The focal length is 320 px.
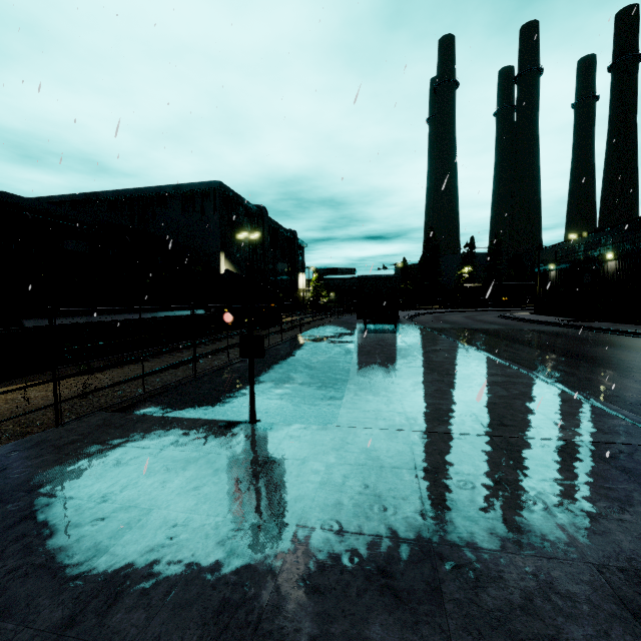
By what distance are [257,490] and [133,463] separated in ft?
6.37

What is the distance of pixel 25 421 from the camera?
575 cm

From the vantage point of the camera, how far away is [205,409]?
7.18 metres

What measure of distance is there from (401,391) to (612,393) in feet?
17.9

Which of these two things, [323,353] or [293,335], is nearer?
[323,353]

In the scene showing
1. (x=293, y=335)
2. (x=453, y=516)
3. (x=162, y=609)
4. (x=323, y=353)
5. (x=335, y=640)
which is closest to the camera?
(x=335, y=640)

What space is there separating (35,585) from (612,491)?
560 cm

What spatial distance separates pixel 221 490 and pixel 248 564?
3.90 ft

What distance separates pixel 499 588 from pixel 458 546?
436 millimetres

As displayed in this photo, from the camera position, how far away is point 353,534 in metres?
2.99

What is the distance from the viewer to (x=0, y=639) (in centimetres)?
209

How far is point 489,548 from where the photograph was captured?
2.80 metres

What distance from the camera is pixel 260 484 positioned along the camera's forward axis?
12.6ft

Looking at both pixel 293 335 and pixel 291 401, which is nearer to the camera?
pixel 291 401

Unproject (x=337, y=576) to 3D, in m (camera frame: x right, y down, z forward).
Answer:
(0.13, 2.02, 2.54)

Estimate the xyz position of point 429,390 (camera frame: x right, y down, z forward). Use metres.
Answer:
(2.59, 1.66, 7.63)

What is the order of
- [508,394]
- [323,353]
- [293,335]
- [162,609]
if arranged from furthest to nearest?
[293,335]
[323,353]
[508,394]
[162,609]

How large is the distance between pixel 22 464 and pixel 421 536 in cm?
521

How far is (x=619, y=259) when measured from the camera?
84.2 feet

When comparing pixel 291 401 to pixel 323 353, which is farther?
pixel 323 353

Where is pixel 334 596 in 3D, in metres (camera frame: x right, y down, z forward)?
(0.10, 2.04, 2.37)

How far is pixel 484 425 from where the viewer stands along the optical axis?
548cm

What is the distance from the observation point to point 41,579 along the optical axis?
8.36 feet
